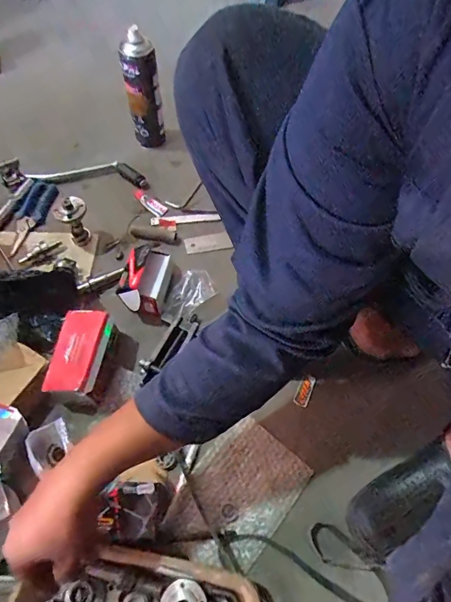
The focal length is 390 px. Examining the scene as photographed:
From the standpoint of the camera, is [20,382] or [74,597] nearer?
[74,597]

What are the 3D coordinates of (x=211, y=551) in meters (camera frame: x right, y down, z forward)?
(-0.018, 0.316, 0.489)

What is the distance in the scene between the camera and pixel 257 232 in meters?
0.340

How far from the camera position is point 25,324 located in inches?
24.11

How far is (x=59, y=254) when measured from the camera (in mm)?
720

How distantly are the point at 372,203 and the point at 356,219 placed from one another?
14 mm

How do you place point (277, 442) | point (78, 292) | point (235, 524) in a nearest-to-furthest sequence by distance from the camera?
point (235, 524) < point (277, 442) < point (78, 292)

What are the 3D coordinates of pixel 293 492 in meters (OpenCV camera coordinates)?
(0.093, 0.262, 0.531)

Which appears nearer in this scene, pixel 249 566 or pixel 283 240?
pixel 283 240

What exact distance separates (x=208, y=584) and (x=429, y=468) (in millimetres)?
310

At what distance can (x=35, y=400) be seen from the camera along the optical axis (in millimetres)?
554

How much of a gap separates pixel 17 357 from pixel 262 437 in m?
0.365

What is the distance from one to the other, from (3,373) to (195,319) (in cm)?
28.3

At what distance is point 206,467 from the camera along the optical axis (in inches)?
21.21

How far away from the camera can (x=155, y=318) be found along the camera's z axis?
66.3cm

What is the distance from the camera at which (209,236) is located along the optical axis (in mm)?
750

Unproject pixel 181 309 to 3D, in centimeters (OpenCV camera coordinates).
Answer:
(-7.3, 1.4, 64.5)

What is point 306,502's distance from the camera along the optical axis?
534 mm

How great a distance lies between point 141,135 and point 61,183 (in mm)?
191

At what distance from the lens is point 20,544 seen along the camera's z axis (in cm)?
35.2

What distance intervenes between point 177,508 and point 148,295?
0.306 m

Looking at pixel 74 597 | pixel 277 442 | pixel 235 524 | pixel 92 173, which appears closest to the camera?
pixel 74 597
